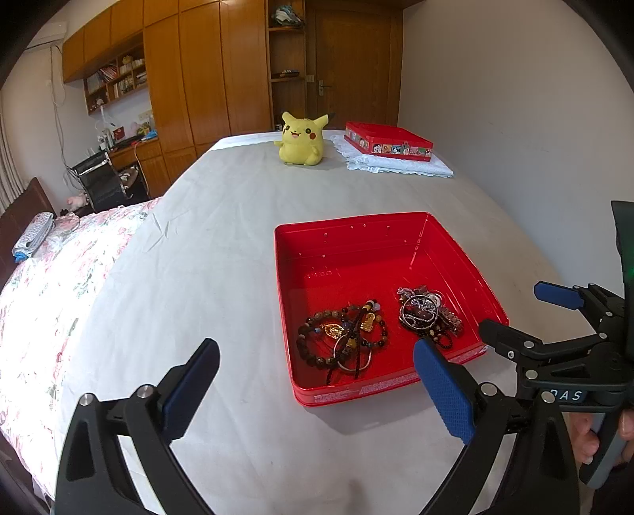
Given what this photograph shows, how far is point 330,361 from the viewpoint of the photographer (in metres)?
0.253

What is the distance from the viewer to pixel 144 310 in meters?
0.302

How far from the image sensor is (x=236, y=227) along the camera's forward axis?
17.28 inches

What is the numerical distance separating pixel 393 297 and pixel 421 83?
226.6cm

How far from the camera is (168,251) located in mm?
396

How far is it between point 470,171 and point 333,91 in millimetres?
1658

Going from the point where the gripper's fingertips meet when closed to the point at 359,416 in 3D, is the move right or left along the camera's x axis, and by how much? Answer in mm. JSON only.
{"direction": "right", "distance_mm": 43}

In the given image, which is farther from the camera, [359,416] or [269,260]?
[269,260]

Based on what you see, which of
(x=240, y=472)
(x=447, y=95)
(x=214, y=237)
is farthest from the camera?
(x=447, y=95)

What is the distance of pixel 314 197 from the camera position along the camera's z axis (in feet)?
1.694

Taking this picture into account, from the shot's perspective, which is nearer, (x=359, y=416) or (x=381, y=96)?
(x=359, y=416)

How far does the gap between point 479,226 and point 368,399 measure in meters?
0.457

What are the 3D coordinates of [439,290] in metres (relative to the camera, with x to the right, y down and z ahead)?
(0.182, 0.031, 0.330)

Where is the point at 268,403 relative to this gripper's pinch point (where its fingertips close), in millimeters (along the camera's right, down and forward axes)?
(-51, 105, 94)

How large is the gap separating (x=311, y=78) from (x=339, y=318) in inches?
100.46

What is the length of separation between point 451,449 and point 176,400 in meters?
0.262

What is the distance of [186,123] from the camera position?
163.1 centimetres

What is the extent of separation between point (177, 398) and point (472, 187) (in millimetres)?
820

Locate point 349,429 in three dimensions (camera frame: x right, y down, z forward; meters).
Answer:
(0.032, 0.160, 0.205)

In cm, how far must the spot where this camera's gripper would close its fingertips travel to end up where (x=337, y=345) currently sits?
14.4

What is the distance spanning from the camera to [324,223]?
1.125 feet

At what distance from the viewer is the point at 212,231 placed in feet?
1.419

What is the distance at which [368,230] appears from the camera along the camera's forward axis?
1.200ft

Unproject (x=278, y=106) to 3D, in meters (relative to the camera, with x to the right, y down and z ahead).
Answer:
(-0.354, -1.512, 1.863)

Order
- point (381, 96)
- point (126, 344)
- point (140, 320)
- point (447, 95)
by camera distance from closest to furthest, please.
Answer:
point (126, 344)
point (140, 320)
point (447, 95)
point (381, 96)

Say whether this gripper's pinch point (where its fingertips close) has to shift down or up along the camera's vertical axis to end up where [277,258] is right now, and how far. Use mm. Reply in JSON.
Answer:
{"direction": "up", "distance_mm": 48}
